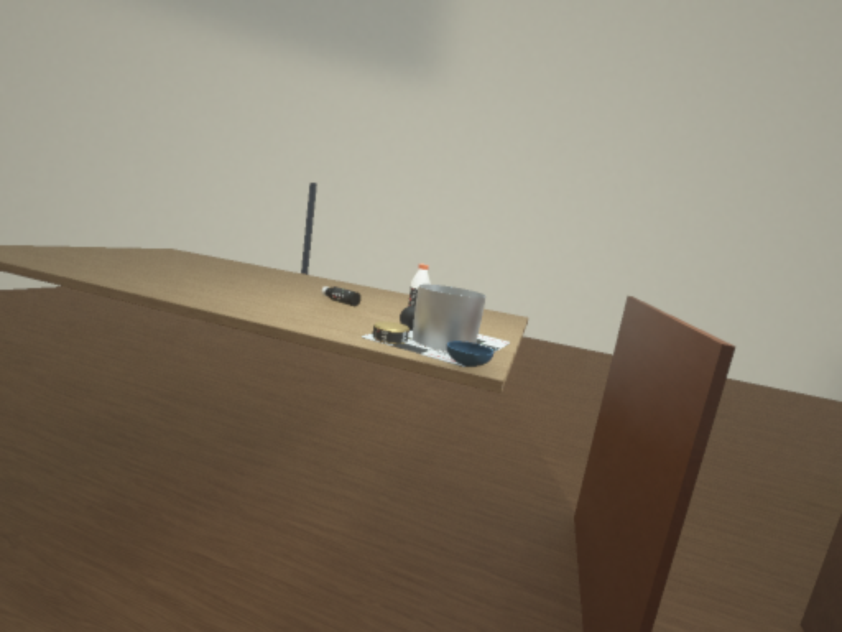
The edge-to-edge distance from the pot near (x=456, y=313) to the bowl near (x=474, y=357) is 2.9cm.
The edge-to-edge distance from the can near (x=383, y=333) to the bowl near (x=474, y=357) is 11.2cm.
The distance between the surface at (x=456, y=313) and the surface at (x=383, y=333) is 17.0cm.
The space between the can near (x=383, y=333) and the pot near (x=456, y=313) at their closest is 1.7cm.
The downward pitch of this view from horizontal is 10°.
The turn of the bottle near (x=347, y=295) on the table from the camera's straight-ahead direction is 59°.
